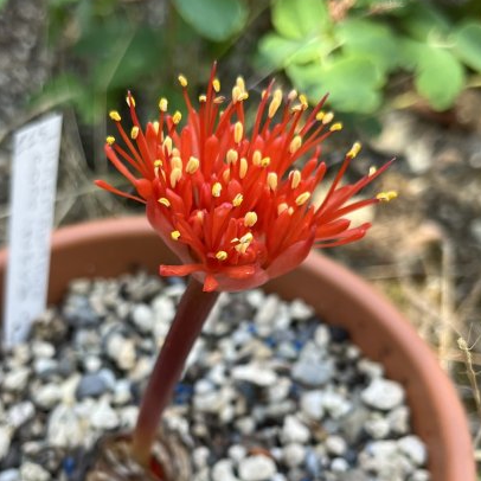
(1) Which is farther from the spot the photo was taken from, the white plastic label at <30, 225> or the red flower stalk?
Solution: the white plastic label
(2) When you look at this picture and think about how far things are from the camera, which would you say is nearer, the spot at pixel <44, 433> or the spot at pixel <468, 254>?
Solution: the spot at pixel <44, 433>
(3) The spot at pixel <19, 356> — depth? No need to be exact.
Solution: roughly 401 millimeters
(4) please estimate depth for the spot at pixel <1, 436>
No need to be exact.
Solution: roughly 380 millimeters
